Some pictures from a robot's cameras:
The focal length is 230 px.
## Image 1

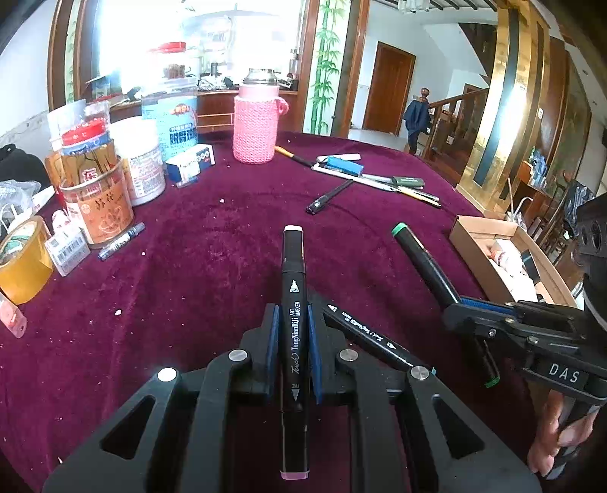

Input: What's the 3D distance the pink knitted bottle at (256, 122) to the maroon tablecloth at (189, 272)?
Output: I get 10.6 in.
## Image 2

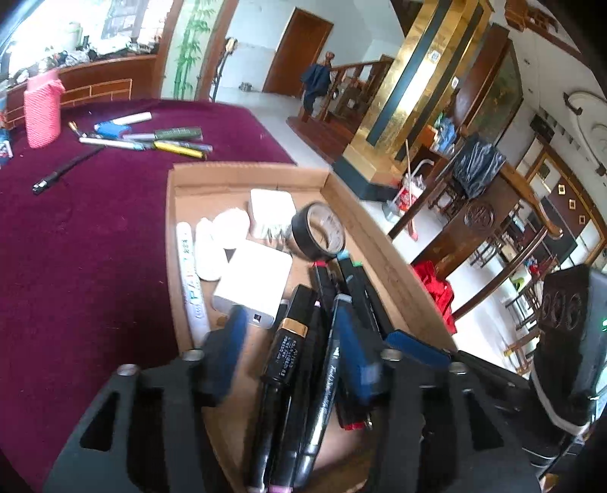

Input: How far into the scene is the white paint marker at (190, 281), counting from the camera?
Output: 6.5 in.
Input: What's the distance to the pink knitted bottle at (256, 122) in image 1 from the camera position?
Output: 13.4 in from the camera.
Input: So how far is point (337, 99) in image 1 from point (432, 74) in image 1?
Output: Around 185.5 in, point to point.
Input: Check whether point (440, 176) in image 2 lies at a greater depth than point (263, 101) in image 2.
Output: Nope
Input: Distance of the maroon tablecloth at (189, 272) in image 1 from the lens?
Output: Depth: 7.9 in.
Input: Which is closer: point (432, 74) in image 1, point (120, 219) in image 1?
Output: It's point (120, 219) in image 1.
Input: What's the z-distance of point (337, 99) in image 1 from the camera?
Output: Roughly 42.6 in from the viewpoint.
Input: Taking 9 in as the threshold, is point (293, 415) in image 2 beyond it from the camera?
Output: Nope
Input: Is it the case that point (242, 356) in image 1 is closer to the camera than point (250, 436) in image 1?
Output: Yep
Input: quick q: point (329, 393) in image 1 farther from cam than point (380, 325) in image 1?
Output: Nope
